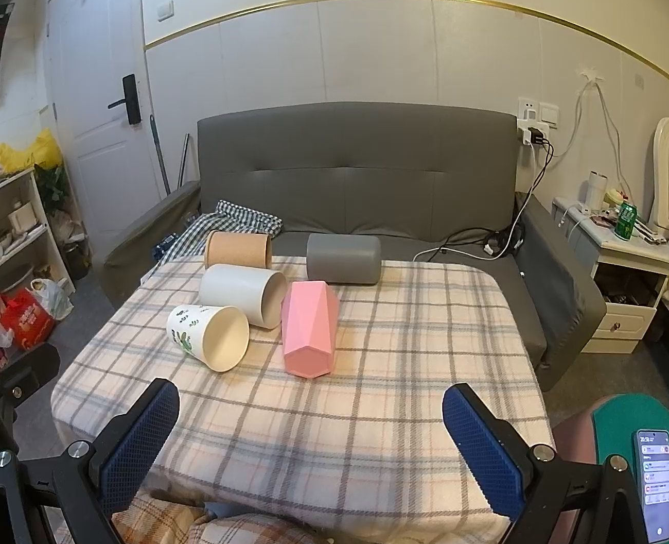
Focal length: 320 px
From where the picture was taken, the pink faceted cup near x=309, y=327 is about 31cm away.
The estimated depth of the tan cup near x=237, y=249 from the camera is 43cm.
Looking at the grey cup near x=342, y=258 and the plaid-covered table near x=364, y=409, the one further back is the grey cup.
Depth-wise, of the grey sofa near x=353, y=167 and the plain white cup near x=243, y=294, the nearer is the plain white cup.
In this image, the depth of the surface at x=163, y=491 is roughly 23cm.
